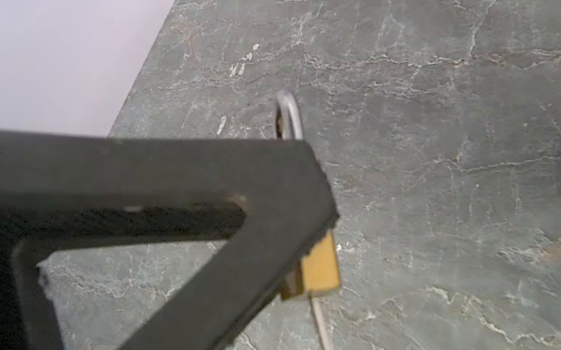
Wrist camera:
The distance between the lens and the point at (503, 145) is 24 cm.
Between the point at (418, 156) and the point at (63, 96), the one closer to the camera is the point at (418, 156).
The distance between the camera and the point at (305, 229) comes out to 8 cm.
The range offset of the point at (215, 17) beyond the point at (440, 304) is 22 cm.
Looking through the camera, the point at (53, 158) is about 8 cm away.
